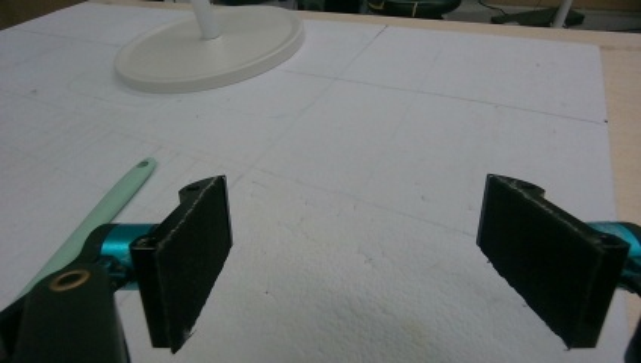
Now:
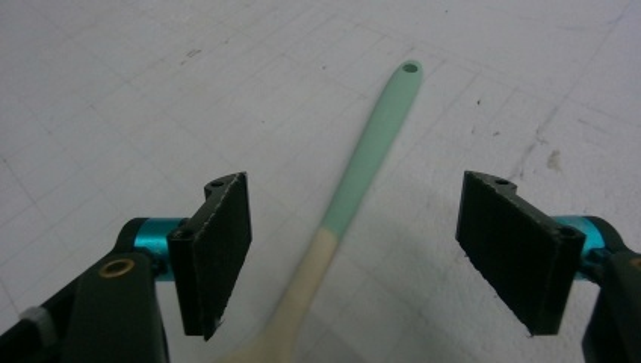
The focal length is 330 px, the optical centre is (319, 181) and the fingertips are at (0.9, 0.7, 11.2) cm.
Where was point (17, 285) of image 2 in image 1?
out of view
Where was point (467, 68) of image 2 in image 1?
[193, 156]
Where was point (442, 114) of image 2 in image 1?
[159, 194]
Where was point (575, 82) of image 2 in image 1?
[262, 154]
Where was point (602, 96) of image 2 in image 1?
[276, 161]
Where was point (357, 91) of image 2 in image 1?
[103, 188]
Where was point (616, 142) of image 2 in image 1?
[271, 193]
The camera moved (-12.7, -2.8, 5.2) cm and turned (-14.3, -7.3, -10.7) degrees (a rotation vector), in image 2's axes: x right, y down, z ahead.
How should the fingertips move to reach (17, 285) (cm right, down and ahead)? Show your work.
In image 1: out of view, so can't triangulate
Estimated depth ≈ 13.0 cm
Right of the camera = (x - centre x) × depth / focal length = (17 - 319) × 13.0 / 330 = -11.9 cm
Down from the camera = (y - centre y) × depth / focal length = (285 - 181) × 13.0 / 330 = 4.1 cm
Offset = (right, down, depth) - fingertips = (-11.9, 4.1, 13.0) - (0.9, 0.7, 11.2) = (-12.8, 3.4, 1.8) cm
Would the fingertips close on that exact spot? no
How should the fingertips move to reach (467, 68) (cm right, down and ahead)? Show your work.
In image 1: (193, 156)
Lens distortion: small
Without the rotation = (193, 156) rotated by (14.3, 7.3, 10.7) degrees = (248, 53)
Shift in x = 248 - 467 = -219 px
Pixels from centre = 248 - 319 = -71 px
Depth = (focal length × move right - pixels from centre × move ahead) / shift = (330 × (-12.7) - (-71) × 5.2) / (-219) = (-4191 - (-369.2)) / (-219) = -3821.8 / (-219) = 17.5 cm
Right of the camera = (x - centre x) × depth / focal length = (467 - 319) × 17.5 / 330 = 7.8 cm
Down from the camera = (y - centre y) × depth / focal length = (68 - 181) × 17.5 / 330 = -6.0 cm
Offset = (right, down, depth) - fingertips = (7.8, -6.0, 17.5) - (0.9, 0.7, 11.2) = (6.9, -6.7, 6.3) cm
Would the fingertips close on that exact spot? no
